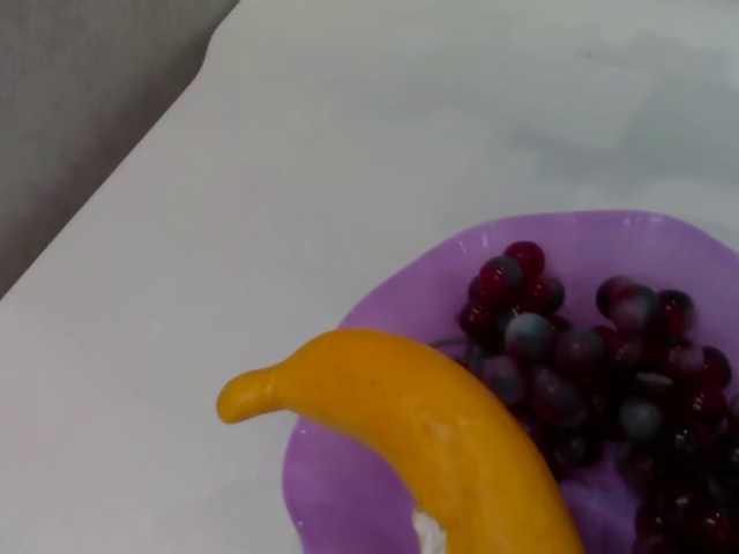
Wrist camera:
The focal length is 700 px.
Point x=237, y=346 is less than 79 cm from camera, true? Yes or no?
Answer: Yes.
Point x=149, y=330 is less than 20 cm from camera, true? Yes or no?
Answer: No.
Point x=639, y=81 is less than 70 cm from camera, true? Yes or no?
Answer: Yes.
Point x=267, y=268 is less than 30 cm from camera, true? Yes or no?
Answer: No.
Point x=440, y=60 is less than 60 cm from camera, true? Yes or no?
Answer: Yes.
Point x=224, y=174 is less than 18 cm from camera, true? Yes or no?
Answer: No.
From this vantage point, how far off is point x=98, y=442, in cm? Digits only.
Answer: 38.6
